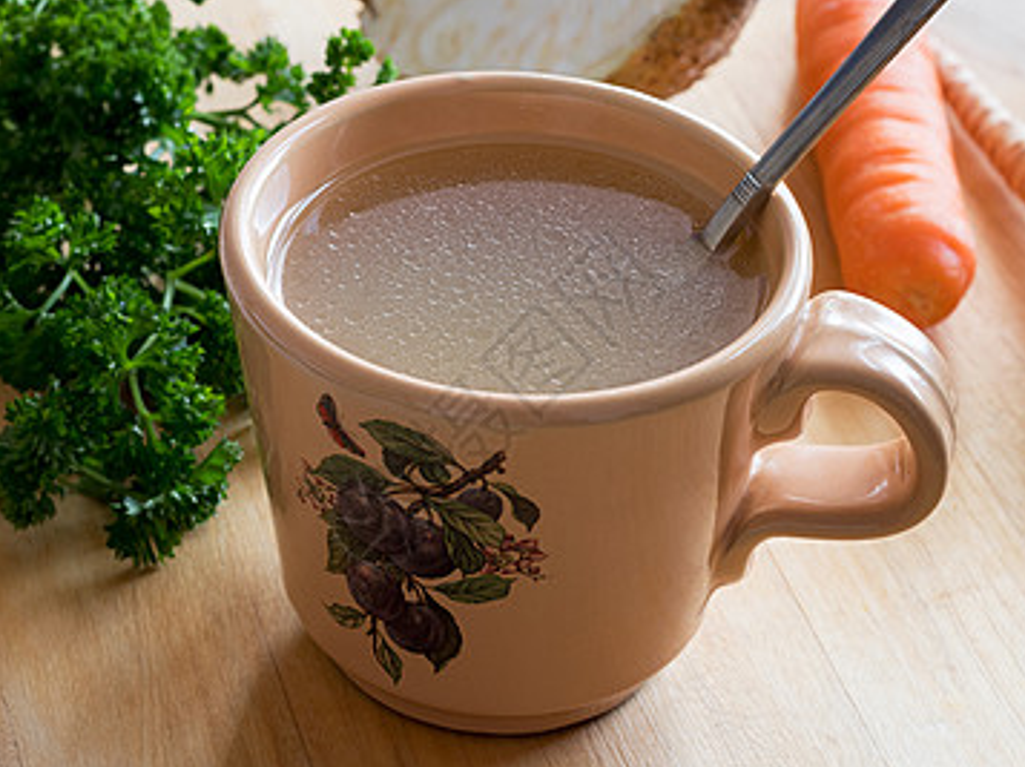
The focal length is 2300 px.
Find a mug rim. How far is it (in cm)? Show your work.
Pixel: (501, 400)
Edges: (225, 239), (799, 303)
Size in pixels = √((799 - 225)² + (303 - 239)²) = 578 px
Real size ≈ 8.6 cm
Depth = focal length · real size / size in pixels = 2300 · 8.6 / 578 = 34.2 cm
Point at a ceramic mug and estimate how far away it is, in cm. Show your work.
Pixel: (555, 461)
Edges: (256, 426), (946, 461)
Size in pixels = √((946 - 256)² + (461 - 426)²) = 691 px
Real size ≈ 10.8 cm
Depth = focal length · real size / size in pixels = 2300 · 10.8 / 691 = 35.9 cm
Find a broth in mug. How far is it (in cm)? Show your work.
Pixel: (515, 268)
Edges: (279, 257), (762, 285)
Size in pixels = √((762 - 279)² + (285 - 257)²) = 484 px
Real size ≈ 7.8 cm
Depth = focal length · real size / size in pixels = 2300 · 7.8 / 484 = 37.1 cm
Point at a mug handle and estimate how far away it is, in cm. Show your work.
Pixel: (834, 472)
Edges: (716, 584), (920, 331)
Size in pixels = √((920 - 716)² + (584 - 331)²) = 325 px
Real size ≈ 5.1 cm
Depth = focal length · real size / size in pixels = 2300 · 5.1 / 325 = 36.1 cm
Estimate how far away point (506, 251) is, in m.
0.373
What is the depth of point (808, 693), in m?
0.404
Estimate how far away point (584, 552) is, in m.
0.354
